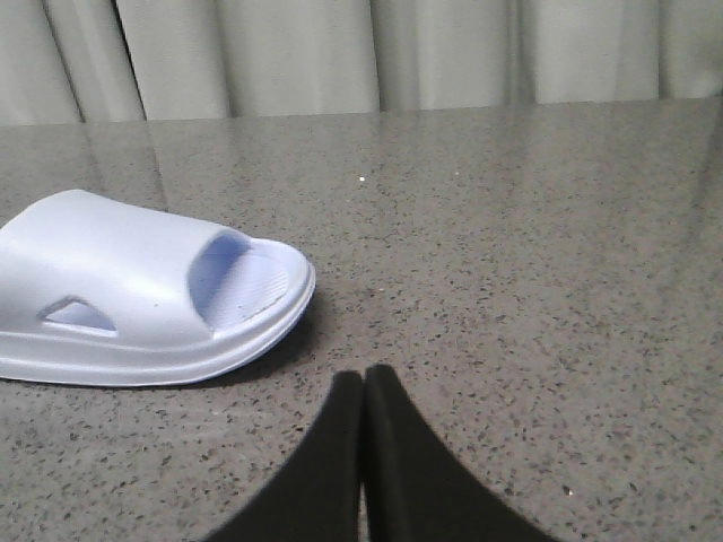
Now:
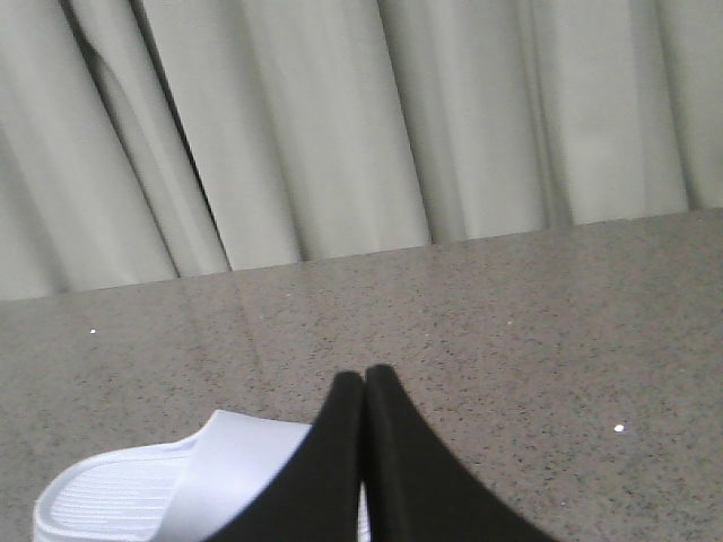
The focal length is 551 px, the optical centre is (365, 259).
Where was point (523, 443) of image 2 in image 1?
[458, 268]
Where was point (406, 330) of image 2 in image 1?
[338, 174]
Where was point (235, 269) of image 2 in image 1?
[151, 119]
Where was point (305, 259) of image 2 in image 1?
[235, 115]
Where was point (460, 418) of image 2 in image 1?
[387, 246]
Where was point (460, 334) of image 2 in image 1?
[399, 180]
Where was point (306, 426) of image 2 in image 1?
[194, 221]
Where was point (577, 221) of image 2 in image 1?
[540, 101]
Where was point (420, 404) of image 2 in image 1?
[344, 234]
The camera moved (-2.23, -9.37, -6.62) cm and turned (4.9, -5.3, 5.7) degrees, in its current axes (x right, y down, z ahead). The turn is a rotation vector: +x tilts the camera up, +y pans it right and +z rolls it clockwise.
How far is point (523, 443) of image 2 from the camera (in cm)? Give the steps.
In image 1: (458, 268)
Lens distortion: small
With the camera's turn undone = (458, 268) rotated by (-4.9, 5.3, -5.7) degrees = (515, 304)
Disparity in y = 304 - 443 = -139 px
Pixels from centre = 304 - 259 = 45 px
Depth = (focal length * move down - pixels from centre * move ahead) / disparity = (551 * (-9.37) - 45 * (-6.62)) / (-139) = (-5162.87 - (-297.9)) / (-139) = -4864.97 / (-139) = 35.0 cm
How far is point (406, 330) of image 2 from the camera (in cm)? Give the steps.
In image 1: (338, 174)
Lens distortion: small
With the camera's turn undone = (338, 174) rotated by (-4.9, 5.3, -5.7) degrees = (383, 222)
Disparity in y = 222 - 330 = -108 px
Pixels from centre = 222 - 259 = -37 px
Depth = (focal length * move down - pixels from centre * move ahead) / disparity = (551 * (-9.37) - (-37) * (-6.62)) / (-108) = (-5162.87 - 244.94) / (-108) = -5407.81 / (-108) = 50.1 cm
